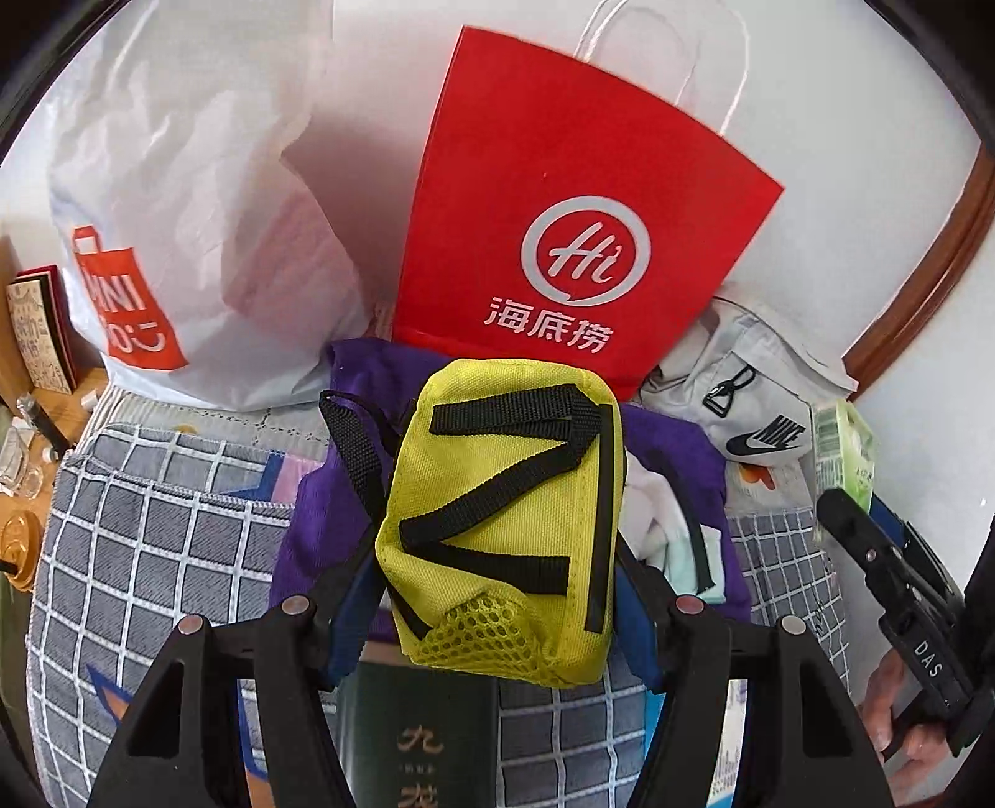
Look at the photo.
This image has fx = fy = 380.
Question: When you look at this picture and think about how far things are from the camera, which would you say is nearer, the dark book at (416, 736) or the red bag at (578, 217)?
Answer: The dark book.

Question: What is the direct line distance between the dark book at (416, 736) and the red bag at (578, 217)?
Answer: 0.291m.

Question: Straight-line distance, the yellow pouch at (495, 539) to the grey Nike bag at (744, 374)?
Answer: 0.343m.

